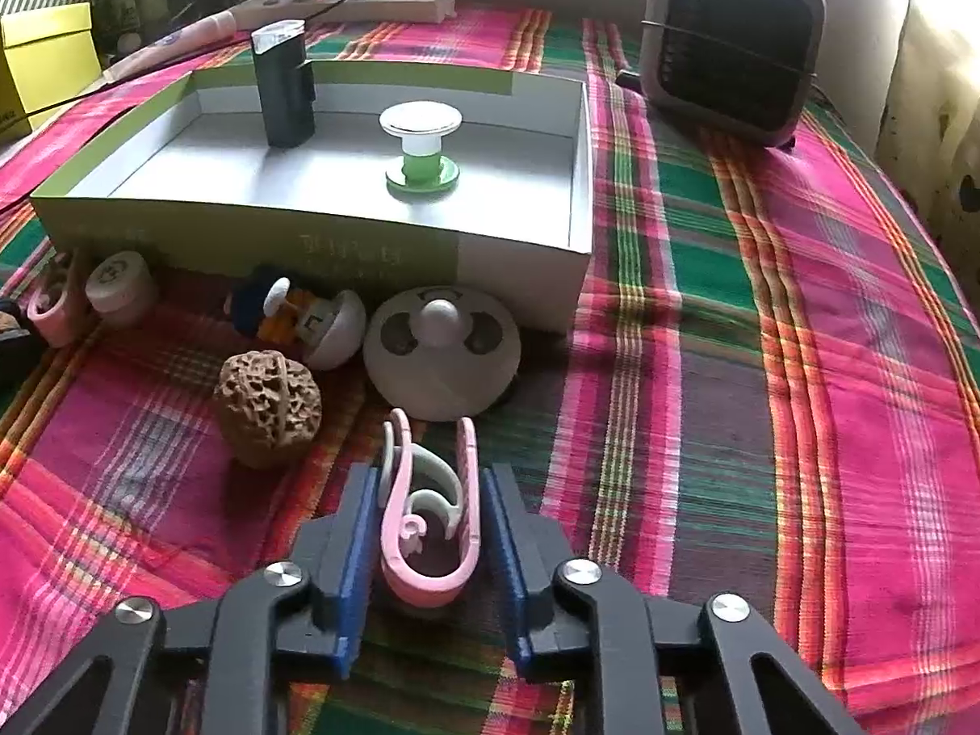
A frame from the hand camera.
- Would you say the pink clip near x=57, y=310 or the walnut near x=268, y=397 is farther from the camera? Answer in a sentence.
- Comparing the walnut near x=268, y=397 and the pink clip near x=57, y=310, the more distant object is the pink clip.
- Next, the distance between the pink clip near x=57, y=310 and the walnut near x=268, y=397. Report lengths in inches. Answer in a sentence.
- The pink clip near x=57, y=310 and the walnut near x=268, y=397 sit about 4.4 in from each other.
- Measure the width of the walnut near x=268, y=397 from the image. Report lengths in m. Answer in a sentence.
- For the walnut near x=268, y=397, the width is 0.028 m.
